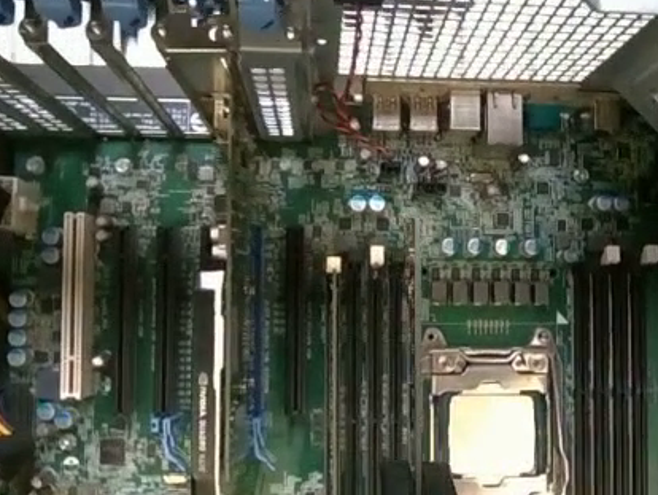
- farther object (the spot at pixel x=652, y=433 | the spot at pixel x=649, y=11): The spot at pixel x=652, y=433.
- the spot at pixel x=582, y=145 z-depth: 31.8 centimeters.
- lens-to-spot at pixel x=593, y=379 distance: 30.4 centimeters.
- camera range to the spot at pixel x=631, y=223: 31.4 centimeters.
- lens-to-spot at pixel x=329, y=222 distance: 31.2 centimeters.
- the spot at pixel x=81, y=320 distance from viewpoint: 29.1 centimeters.
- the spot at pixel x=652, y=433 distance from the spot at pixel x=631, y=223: 10.8 centimeters.
